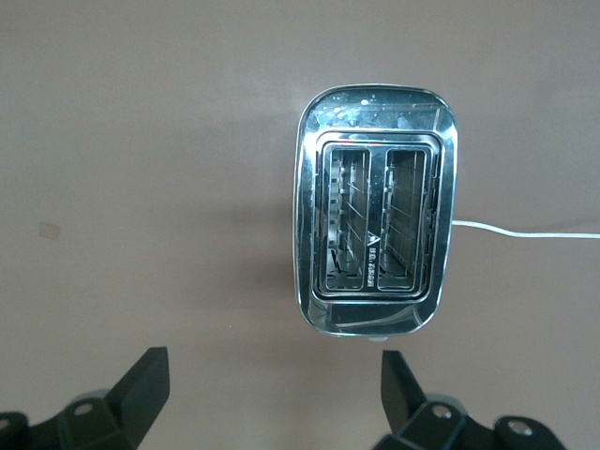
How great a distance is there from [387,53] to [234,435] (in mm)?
643

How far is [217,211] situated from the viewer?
0.529 metres

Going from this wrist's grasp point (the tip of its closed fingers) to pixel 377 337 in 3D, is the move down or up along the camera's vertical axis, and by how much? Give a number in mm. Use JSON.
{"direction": "down", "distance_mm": 56}

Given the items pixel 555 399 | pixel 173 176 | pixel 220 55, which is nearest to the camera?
pixel 220 55

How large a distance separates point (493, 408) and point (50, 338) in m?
0.734

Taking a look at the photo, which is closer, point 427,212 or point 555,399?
point 427,212

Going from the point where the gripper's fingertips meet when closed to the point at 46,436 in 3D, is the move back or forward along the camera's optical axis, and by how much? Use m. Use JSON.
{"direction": "back", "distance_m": 0.063}

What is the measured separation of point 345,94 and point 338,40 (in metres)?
0.203

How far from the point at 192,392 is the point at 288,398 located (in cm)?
15.7

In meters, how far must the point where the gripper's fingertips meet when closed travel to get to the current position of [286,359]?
0.445

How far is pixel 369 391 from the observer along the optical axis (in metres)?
0.596

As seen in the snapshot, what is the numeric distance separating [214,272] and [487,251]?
1.365 feet

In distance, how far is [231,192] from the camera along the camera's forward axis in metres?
0.524

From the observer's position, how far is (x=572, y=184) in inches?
20.91

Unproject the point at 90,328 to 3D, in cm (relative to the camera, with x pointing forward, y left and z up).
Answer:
(56.4, 33.2, -16.0)

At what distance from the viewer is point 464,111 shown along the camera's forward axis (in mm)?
508

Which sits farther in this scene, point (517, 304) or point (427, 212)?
point (517, 304)

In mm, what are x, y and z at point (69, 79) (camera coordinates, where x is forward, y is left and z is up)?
(490, 317, 201)

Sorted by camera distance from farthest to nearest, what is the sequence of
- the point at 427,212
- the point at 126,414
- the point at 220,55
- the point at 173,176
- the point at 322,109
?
the point at 173,176 > the point at 220,55 > the point at 427,212 > the point at 322,109 > the point at 126,414

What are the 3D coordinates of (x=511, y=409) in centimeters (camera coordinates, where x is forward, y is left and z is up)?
(60.8, -35.4, -30.9)

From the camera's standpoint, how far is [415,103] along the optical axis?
0.328 meters

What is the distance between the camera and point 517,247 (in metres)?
0.549

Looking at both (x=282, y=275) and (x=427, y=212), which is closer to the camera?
(x=427, y=212)

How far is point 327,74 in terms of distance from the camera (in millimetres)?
494

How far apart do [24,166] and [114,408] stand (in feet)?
1.774

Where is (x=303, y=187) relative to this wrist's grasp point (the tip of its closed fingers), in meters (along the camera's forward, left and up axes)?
(0.183, -0.012, 0.097)

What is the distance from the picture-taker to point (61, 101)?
49.5 centimetres
